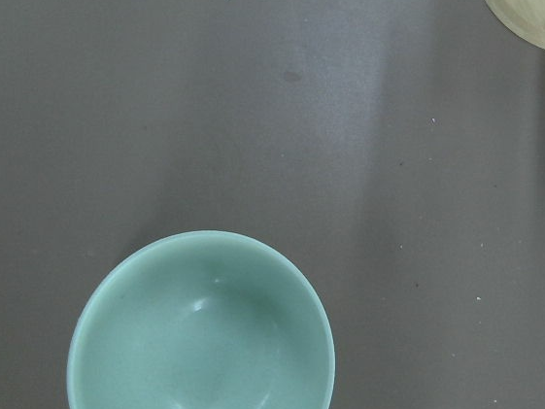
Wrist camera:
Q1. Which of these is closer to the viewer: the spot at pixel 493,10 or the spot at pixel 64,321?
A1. spot at pixel 64,321

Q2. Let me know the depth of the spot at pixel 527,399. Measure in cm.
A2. 28.6

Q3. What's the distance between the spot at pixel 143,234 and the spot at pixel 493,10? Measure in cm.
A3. 32.1

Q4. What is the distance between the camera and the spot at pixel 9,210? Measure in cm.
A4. 30.1

